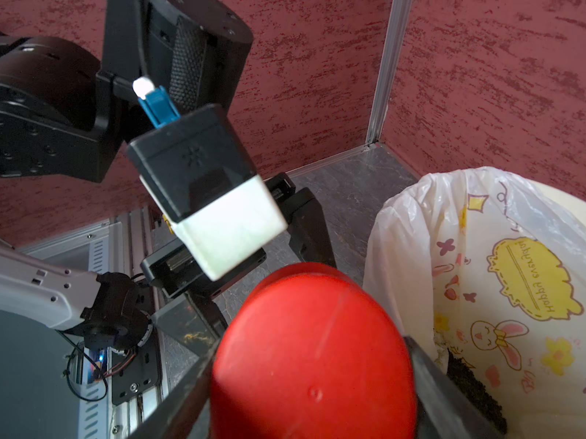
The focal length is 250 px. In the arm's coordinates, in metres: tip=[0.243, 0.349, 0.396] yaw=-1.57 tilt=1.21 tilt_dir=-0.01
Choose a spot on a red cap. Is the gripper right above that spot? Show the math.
Red cap: at (314, 374)
Going straight down, the gripper lands at: (310, 355)
Offset right in the image ≈ 0.001 m
Offset up in the image ≈ -0.011 m
Image right, in the arm's axes = (cos(yaw), sin(yaw)) = (cos(-1.57), sin(-1.57)) = (0.001, -1.000)
Image up, in the arm's axes = (-sin(yaw), cos(yaw)) = (1.000, 0.001)
Move = offset right × image right + offset up × image up = 0.001 × (0.001, -1.000) + (-0.011) × (1.000, 0.001) = (-0.011, -0.001) m
New position = tip + move = (0.243, 0.349) + (-0.011, -0.001) = (0.232, 0.348) m
Distance to move = √((-0.011)² + (-0.001)²) = 0.011 m
Lined up (within 0.02 m)? 0.011 < 0.02, so yes
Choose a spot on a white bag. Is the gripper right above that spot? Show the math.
White bag: at (490, 273)
Going straight down, the gripper lands at: (310, 355)
Offset right in the image ≈ 0.224 m
Offset up in the image ≈ 0.131 m
Image right, in the arm's axes = (cos(yaw), sin(yaw)) = (cos(-1.57), sin(-1.57)) = (0.001, -1.000)
Image up, in the arm's axes = (-sin(yaw), cos(yaw)) = (1.000, 0.001)
Move = offset right × image right + offset up × image up = 0.224 × (0.001, -1.000) + 0.131 × (1.000, 0.001) = (0.131, -0.224) m
New position = tip + move = (0.243, 0.349) + (0.131, -0.224) = (0.374, 0.125) m
Distance to move = √(0.131² + (-0.224)²) = 0.259 m
Lined up (within 0.02 m)? 0.259 ≥ 0.02, so no
